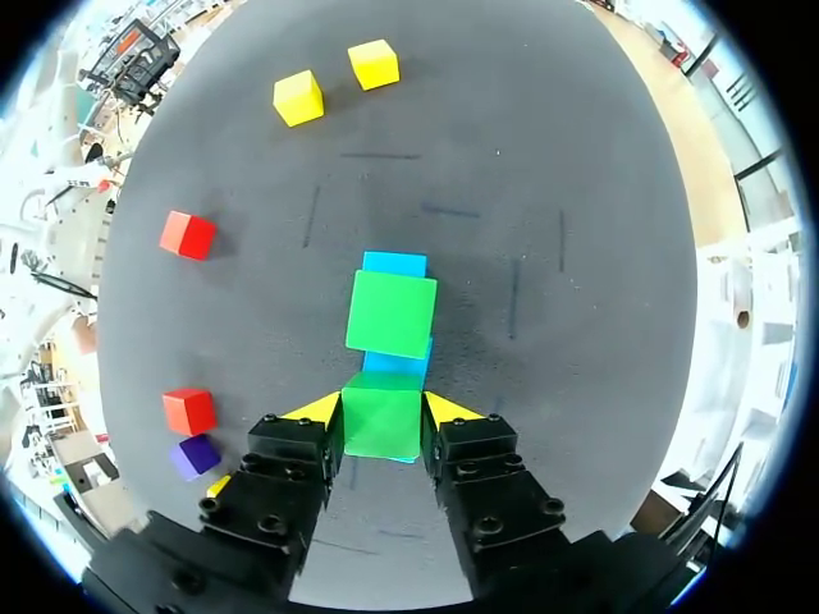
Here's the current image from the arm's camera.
**Exceeds 1 cm in width: the green cube @ [393, 306]? True or false?**
True

**what depth is the yellow cube @ [371, 69] at
(Unit: cm) Leave out the unit.**
14.7

**Camera-to-green cube @ [393, 306] range in cm? Leave out the unit.**
9.5

**Estimate, in the real 3D scene, the distance from the red cube @ [188, 236] to the yellow cube @ [371, 69]. (Unit: cm) Leave out the unit.**
18.0

